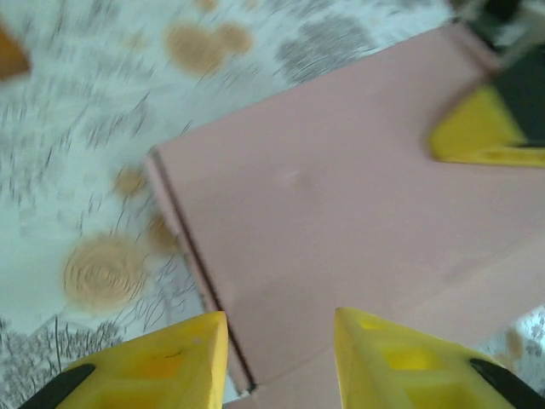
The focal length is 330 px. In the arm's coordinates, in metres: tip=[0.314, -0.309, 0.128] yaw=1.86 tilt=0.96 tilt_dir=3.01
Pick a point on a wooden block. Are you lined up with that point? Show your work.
Wooden block: at (14, 61)
Going straight down, the gripper lands at: (179, 334)
Gap right in the picture ≈ -0.106 m
Gap up in the picture ≈ 0.133 m
Picture right, in the arm's axes = (cos(yaw), sin(yaw)) = (cos(1.86), sin(1.86)) = (-0.285, 0.958)
Picture up, in the arm's axes = (-sin(yaw), cos(yaw)) = (-0.958, -0.285)
Move = gap right × picture right + gap up × picture up = -0.106 × (-0.285, 0.958) + 0.133 × (-0.958, -0.285) = (-0.097, -0.139) m
New position = tip + move = (0.314, -0.309) + (-0.097, -0.139) = (0.217, -0.448) m
Length of the move = √((-0.097)² + (-0.139)²) = 0.169 m
Lined up (within 0.02 m)? 0.169 ≥ 0.02, so no
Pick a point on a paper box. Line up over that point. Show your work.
Paper box: at (309, 204)
Going straight down, the gripper lands at: (179, 334)
Gap right in the picture ≈ 0.038 m
Gap up in the picture ≈ 0.059 m
Picture right, in the arm's axes = (cos(yaw), sin(yaw)) = (cos(1.86), sin(1.86)) = (-0.285, 0.958)
Picture up, in the arm's axes = (-sin(yaw), cos(yaw)) = (-0.958, -0.285)
Move = gap right × picture right + gap up × picture up = 0.038 × (-0.285, 0.958) + 0.059 × (-0.958, -0.285) = (-0.067, 0.020) m
New position = tip + move = (0.314, -0.309) + (-0.067, 0.020) = (0.247, -0.289) m
Length of the move = √((-0.067)² + 0.020²) = 0.070 m
Lined up before the move (within 0.02 m)? 0.070 ≥ 0.02, so no
